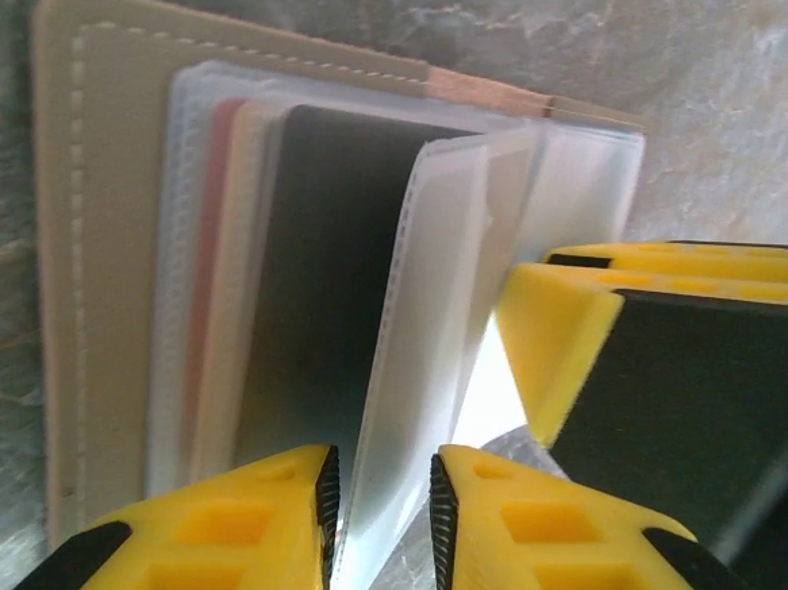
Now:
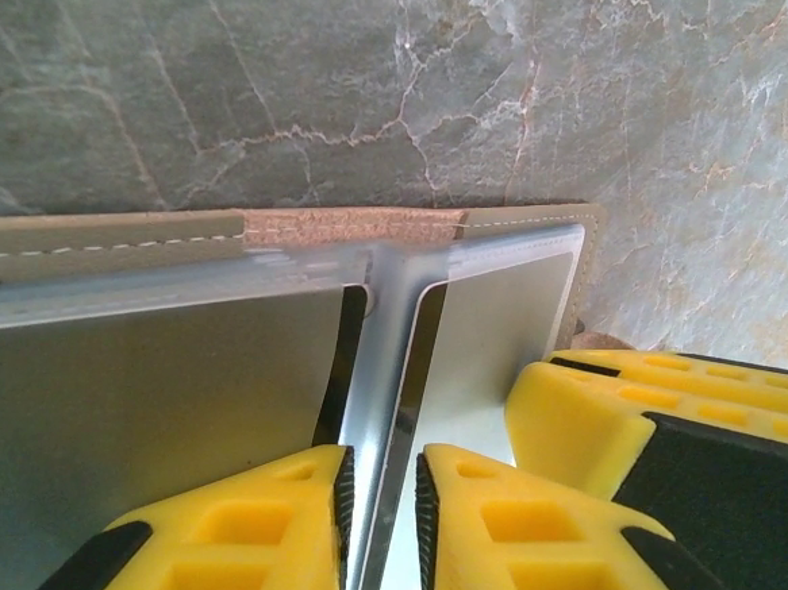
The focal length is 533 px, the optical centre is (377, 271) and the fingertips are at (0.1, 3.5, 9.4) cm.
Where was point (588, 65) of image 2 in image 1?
out of view
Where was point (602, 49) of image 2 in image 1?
out of view
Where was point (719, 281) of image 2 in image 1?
[722, 221]
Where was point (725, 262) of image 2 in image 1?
[727, 203]
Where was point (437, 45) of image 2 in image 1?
out of view
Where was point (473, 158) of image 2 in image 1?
[563, 59]
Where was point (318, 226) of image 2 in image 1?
[465, 88]
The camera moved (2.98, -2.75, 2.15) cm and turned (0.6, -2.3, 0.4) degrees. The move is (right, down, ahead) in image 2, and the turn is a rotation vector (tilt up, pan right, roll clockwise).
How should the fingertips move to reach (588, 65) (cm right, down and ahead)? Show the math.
In image 1: out of view, so can't triangulate
Estimated depth ≈ 11.3 cm
Right of the camera = (x - centre x) · depth / focal length = (588 - 377) · 11.3 / 533 = 4.5 cm
Down from the camera = (y - centre y) · depth / focal length = (65 - 271) · 11.3 / 533 = -4.4 cm
Offset = (right, down, depth) - fingertips = (4.5, -4.4, 11.3) - (0.1, 3.5, 9.4) = (4.4, -7.9, 1.9) cm
Between the fingers? no
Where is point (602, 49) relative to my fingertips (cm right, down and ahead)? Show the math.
In image 1: out of view, so can't triangulate
Estimated depth ≈ 11.4 cm
Right of the camera = (x - centre x) · depth / focal length = (602 - 377) · 11.4 / 533 = 4.8 cm
Down from the camera = (y - centre y) · depth / focal length = (49 - 271) · 11.4 / 533 = -4.7 cm
Offset = (right, down, depth) - fingertips = (4.8, -4.7, 11.4) - (0.1, 3.5, 9.4) = (4.7, -8.2, 2.0) cm
Between the fingers? no
